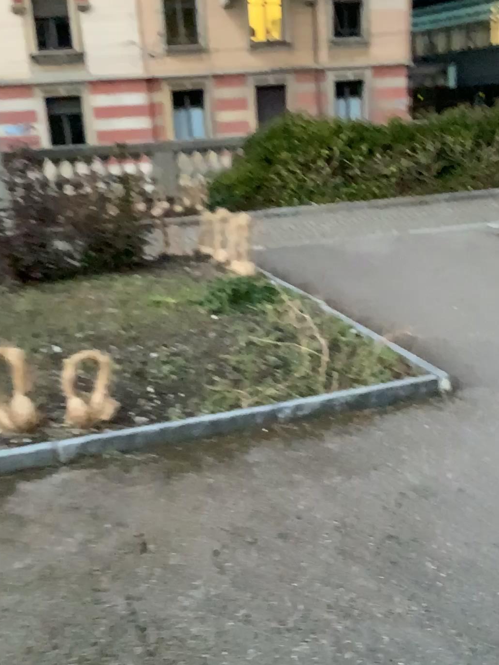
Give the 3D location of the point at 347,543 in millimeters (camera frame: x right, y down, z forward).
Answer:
(328, 707, 2554)

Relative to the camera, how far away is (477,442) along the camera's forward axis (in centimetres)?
318

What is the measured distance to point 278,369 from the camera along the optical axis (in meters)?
4.06

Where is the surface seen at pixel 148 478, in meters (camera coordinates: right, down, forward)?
(-0.41, 0.59, 3.12)

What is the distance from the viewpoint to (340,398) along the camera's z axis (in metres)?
3.47

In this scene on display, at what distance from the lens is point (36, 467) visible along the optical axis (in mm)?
3262

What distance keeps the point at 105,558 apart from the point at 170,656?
574 millimetres

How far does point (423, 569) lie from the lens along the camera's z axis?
2.38 m

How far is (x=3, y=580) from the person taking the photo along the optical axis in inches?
99.5

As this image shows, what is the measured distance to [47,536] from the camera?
276 cm

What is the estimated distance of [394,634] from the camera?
2101 mm

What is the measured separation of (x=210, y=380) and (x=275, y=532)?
1.42 m

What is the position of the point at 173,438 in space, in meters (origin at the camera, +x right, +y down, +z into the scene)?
(-0.34, 0.47, 3.44)

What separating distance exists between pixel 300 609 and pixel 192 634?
322 mm

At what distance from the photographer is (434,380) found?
3618 millimetres
